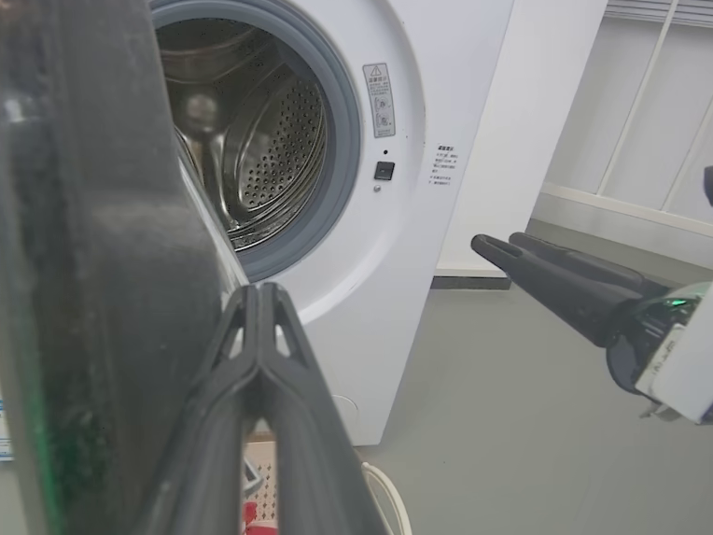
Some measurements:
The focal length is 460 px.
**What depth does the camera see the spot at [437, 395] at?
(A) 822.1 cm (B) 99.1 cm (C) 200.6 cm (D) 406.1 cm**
(B) 99.1 cm

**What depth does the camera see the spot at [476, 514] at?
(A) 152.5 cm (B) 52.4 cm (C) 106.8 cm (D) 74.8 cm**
(D) 74.8 cm

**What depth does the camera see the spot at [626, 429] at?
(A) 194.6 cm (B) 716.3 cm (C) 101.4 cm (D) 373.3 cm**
(C) 101.4 cm

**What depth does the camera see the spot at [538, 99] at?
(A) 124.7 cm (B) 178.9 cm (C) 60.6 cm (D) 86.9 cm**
(A) 124.7 cm

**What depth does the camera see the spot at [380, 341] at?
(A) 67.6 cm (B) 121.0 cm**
(A) 67.6 cm

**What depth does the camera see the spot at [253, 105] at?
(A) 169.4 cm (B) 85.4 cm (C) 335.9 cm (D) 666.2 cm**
(B) 85.4 cm

